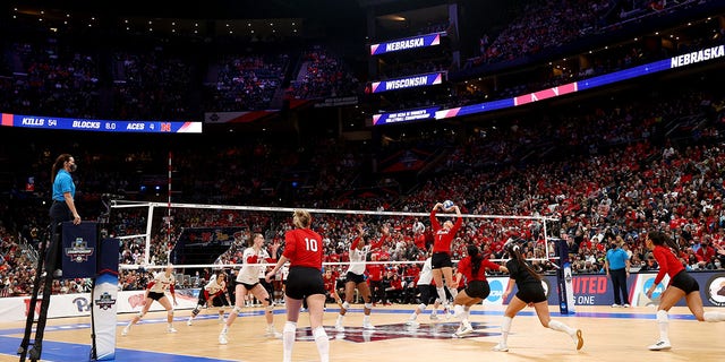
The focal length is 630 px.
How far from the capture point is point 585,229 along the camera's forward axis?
2614 cm

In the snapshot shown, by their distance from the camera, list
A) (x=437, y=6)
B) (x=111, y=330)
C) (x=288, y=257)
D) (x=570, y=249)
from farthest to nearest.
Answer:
(x=437, y=6) → (x=570, y=249) → (x=111, y=330) → (x=288, y=257)

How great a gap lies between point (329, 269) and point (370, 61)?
2582cm

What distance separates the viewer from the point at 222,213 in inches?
1709

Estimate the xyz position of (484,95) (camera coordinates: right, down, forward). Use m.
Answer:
(8.43, -5.92, 43.31)

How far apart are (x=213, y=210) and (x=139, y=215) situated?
5.08 m

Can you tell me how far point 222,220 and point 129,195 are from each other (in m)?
8.25

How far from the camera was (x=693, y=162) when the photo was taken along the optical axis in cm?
2777

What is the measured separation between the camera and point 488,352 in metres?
9.88

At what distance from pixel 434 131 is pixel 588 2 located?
14268mm

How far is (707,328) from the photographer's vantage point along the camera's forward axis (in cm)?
1265

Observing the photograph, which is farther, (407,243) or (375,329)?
(407,243)

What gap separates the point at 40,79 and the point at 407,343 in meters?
41.2

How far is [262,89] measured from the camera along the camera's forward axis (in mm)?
49250

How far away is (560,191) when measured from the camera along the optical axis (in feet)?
106

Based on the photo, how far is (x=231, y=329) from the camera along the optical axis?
1598 centimetres

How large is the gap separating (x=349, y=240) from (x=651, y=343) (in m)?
22.5

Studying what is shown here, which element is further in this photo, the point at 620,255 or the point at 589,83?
the point at 589,83

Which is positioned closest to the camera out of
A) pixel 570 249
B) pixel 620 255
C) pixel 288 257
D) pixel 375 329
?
pixel 288 257

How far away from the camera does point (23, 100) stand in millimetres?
41469

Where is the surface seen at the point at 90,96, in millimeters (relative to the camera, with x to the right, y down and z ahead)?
(-19458, -6027, 44688)

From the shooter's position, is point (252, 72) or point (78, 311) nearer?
point (78, 311)

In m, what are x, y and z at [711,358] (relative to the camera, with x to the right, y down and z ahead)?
(4.74, 2.41, 8.49)
